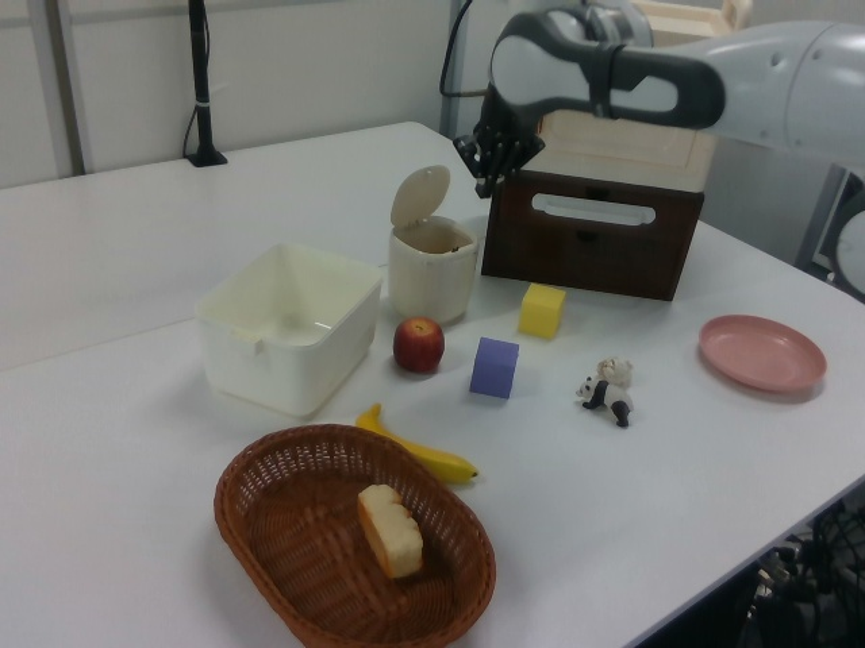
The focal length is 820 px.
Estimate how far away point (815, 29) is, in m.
0.67
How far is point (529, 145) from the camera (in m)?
1.08
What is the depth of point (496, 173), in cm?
109.8
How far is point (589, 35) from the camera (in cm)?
81.4
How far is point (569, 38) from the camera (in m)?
0.79
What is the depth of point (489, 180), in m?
1.10
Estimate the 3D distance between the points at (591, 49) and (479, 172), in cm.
33.5
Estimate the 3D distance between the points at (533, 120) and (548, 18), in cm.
20.1
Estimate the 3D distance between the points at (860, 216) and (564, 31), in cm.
34.4
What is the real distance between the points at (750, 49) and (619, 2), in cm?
20.8
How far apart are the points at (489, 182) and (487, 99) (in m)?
0.14
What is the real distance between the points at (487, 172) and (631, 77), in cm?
36.9
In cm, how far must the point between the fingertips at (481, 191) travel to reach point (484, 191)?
1.7
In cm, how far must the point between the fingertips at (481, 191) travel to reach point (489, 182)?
2.3
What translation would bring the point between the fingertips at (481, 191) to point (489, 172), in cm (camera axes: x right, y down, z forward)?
0.8, -1.7, -4.6
